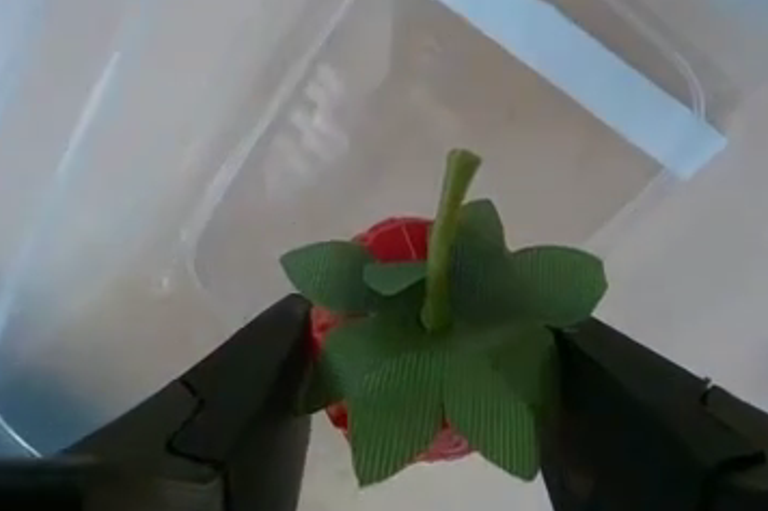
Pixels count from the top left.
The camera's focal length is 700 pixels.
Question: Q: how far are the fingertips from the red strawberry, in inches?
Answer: It measures 1.0 in.

